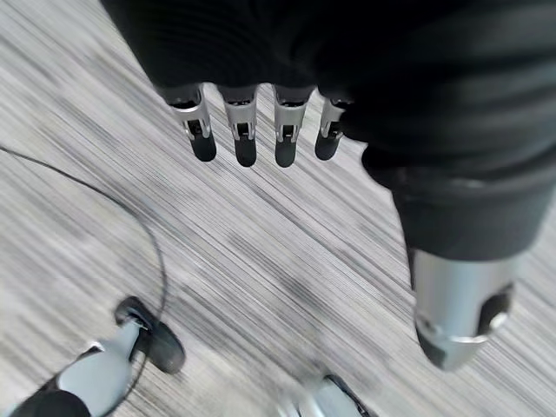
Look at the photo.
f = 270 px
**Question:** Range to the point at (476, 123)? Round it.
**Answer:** around 5 centimetres

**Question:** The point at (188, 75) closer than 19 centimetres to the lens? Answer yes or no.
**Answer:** yes

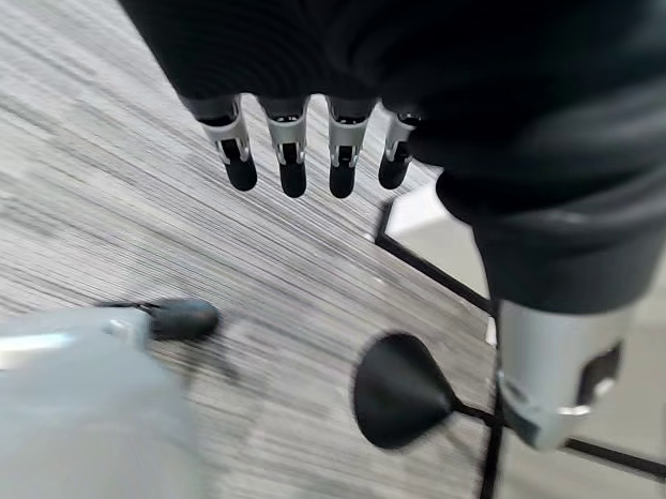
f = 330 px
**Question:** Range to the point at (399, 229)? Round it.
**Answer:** around 71 centimetres

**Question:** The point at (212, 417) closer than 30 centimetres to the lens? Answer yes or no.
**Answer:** no

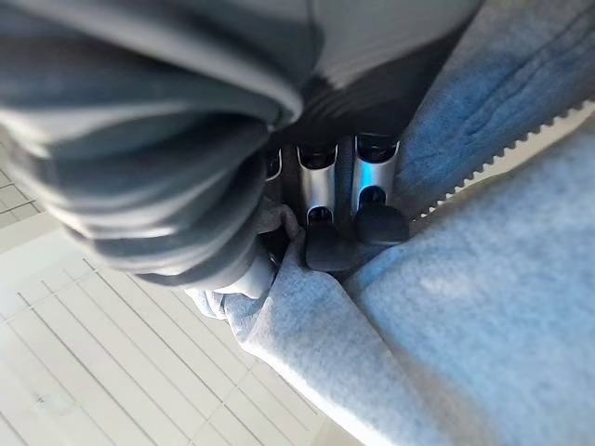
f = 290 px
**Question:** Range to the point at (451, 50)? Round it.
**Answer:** around 7 centimetres

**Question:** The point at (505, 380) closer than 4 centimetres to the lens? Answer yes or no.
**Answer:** no

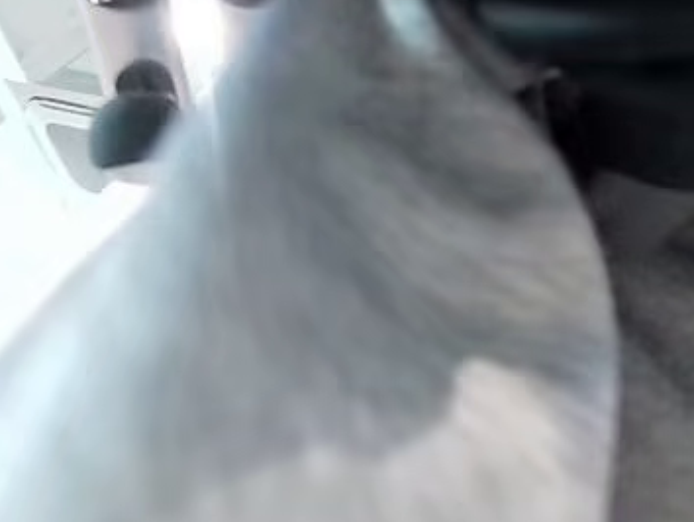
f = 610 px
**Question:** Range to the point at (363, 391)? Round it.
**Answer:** around 6 centimetres

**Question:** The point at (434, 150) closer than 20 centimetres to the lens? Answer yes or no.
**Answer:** yes

